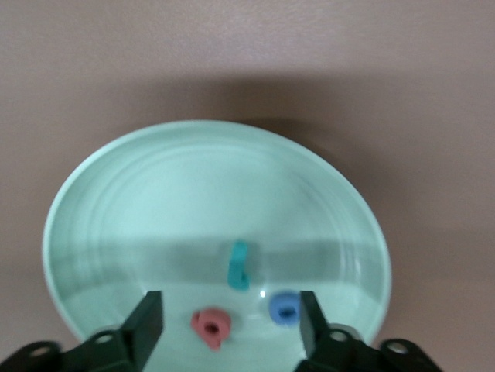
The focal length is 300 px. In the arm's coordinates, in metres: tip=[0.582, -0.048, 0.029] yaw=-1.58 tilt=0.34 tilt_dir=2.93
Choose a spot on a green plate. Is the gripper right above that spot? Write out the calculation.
Green plate: pixel (155, 177)
Spot straight below the gripper: (235, 274)
Error right in the image ~ -0.046 m
Error up in the image ~ 0.061 m
Image right, in the arm's axes = (cos(yaw), sin(yaw)) = (cos(-1.58), sin(-1.58)) = (-0.009, -1.000)
Image up, in the arm's axes = (-sin(yaw), cos(yaw)) = (1.000, -0.009)
Move = error right * image right + error up * image up = -0.046 * (-0.009, -1.000) + 0.061 * (1.000, -0.009) = (0.061, 0.045) m
Target = tip + move = (0.582, -0.048) + (0.061, 0.045) = (0.643, -0.003) m
Length of the move = sqrt(0.061**2 + 0.045**2) = 0.076 m
Lined up (within 0.02 m)? 0.076 >= 0.02, so no
